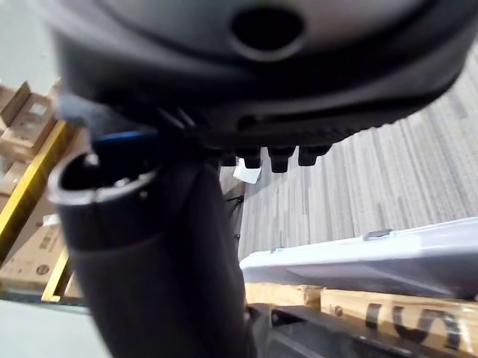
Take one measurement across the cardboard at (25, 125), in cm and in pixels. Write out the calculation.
Physical span ≈ 15.2 cm
Opposite edges: (15, 118), (44, 139)
Span in pixels = √((44 - 15)² + (139 - 118)²) = 36 px
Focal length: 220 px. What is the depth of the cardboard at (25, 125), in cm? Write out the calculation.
Depth = focal length × physical span / span in pixels = 220 × 15.2 / 36 = 92.9 cm
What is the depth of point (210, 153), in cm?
6.8
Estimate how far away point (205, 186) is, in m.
0.065
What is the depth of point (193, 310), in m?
0.065
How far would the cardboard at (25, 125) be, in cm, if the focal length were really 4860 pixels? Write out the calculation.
Depth = focal length × physical span / span in pixels = 4860 × 15.2 / 36 = 2052.0 cm
